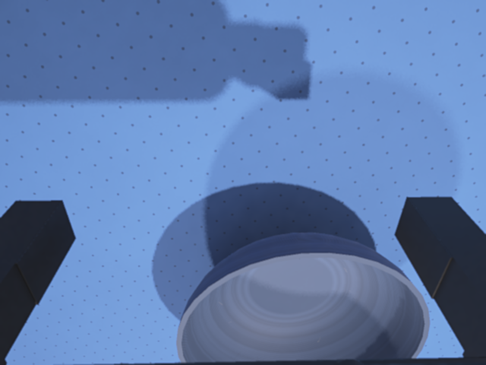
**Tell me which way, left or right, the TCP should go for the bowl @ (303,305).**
Right

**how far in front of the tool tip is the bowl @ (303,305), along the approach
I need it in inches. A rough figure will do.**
3 in

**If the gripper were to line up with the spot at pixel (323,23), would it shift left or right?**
Right

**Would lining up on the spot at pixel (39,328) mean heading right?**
No

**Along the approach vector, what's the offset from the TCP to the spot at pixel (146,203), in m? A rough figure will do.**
0.08 m

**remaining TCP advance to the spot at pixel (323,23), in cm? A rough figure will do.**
8 cm

